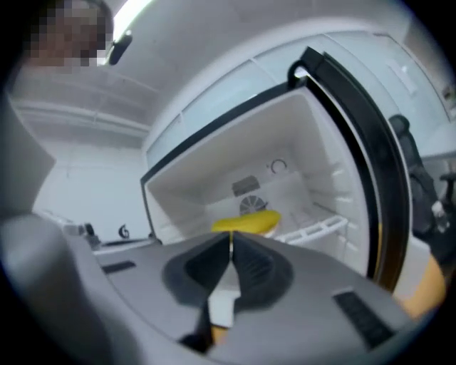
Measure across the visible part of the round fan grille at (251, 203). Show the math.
Physical span ≈ 7.7 cm
Opposite edges: (239, 206), (263, 201)
Span in the image = √((263 - 239)² + (206 - 201)²) = 25 px
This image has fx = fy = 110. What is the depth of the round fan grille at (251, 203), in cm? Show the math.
Depth = focal length · physical span / span in the image = 110 · 7.7 / 25 = 33.9 cm
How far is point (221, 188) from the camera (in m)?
0.366
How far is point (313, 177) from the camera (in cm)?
18.6
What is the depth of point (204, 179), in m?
0.328
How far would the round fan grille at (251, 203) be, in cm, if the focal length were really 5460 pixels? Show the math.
Depth = focal length · physical span / span in the image = 5460 · 7.7 / 25 = 1681.7 cm
